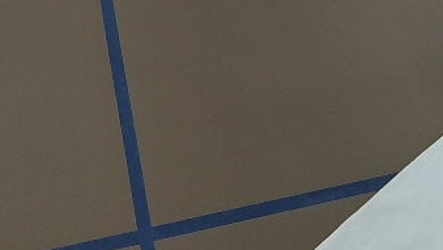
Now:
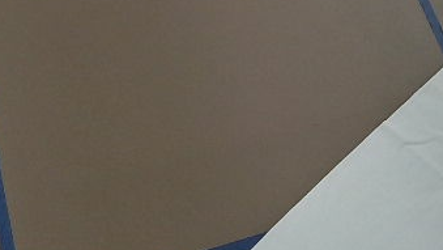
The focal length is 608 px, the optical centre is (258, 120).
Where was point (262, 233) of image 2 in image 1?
[392, 174]
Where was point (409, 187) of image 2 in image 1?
out of view
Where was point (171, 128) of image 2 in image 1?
[300, 60]
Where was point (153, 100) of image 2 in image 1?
[281, 29]
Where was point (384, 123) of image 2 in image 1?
out of view
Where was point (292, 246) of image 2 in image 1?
[424, 190]
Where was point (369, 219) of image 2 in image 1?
out of view
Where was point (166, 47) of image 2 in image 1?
out of view
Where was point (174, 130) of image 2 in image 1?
[302, 61]
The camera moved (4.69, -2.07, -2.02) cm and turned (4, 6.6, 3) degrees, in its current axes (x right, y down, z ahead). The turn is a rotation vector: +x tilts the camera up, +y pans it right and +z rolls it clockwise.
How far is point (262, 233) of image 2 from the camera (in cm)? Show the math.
Match in image 1: (392, 174)
Lens distortion: small
Without the rotation = (392, 174) rotated by (-4, -6.6, -3) degrees = (325, 210)
Disparity in x = 325 - 262 = 63 px
Pixels from centre = 325 - 258 = 67 px
Depth = (focal length * move right - pixels from centre * move ahead) / disparity = (608 * 4.69 - 67 * (-2.02)) / 63 = (2851.52 - (-135.34)) / 63 = 2986.86 / 63 = 47.4 cm
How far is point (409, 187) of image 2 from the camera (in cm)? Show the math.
Match in image 1: out of view, so can't triangulate
Estimated depth ≈ 50.3 cm
